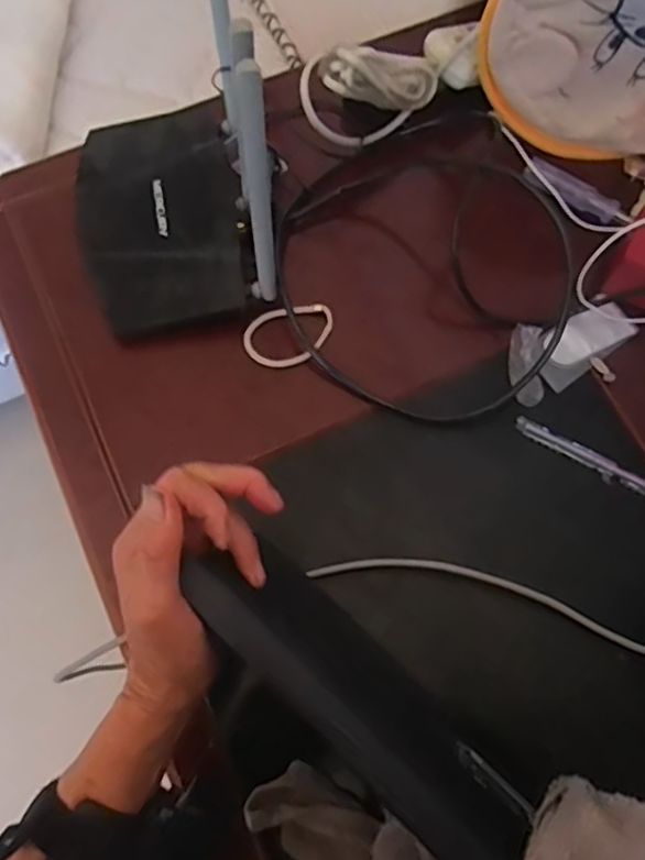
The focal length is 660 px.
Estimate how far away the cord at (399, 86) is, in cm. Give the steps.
Endpoints: (299, 79), (474, 47)
Real span ≈ 14.2 cm
Span in pixels = sqrt((474 - 299)^2 + (79 - 47)^2) = 178 px
Distance = focal length * real span / span in pixels = 660 * 14.2 / 178 = 52.7 cm
